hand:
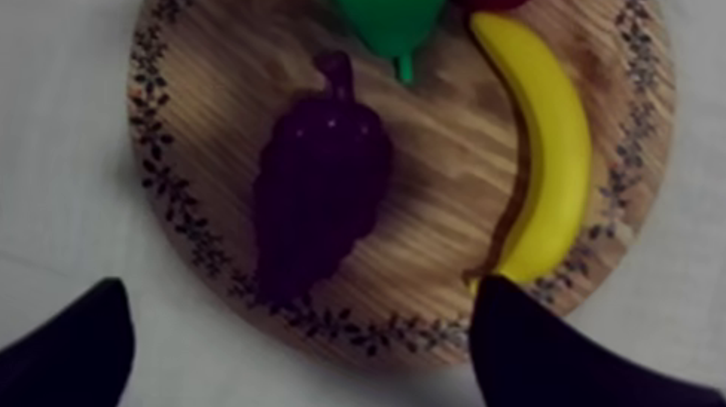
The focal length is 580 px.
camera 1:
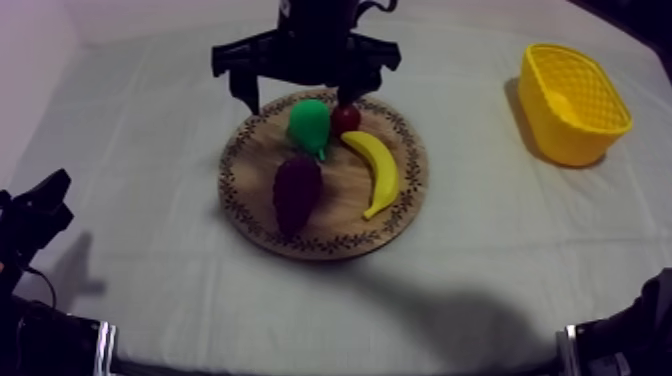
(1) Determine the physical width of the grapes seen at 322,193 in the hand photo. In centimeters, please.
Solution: 6.2 cm
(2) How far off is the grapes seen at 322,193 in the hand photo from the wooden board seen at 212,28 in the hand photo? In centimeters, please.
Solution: 11.4 cm
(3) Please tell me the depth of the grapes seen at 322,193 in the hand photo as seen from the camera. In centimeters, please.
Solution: 27.0 cm
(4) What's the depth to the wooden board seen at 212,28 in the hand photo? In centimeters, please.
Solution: 30.8 cm
